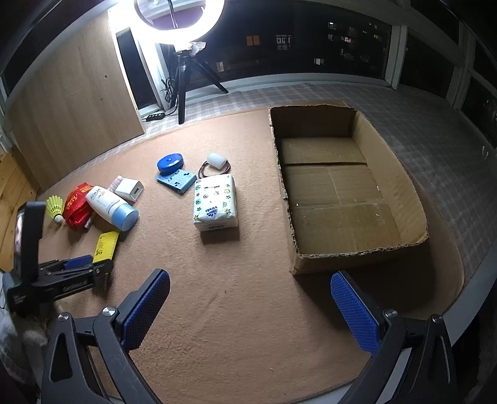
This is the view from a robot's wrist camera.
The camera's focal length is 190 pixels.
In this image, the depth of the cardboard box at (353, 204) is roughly 25.0 centimeters.
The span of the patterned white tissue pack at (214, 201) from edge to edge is 5.9 centimeters.
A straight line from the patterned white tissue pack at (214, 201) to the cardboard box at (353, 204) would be 19.6 centimeters long.
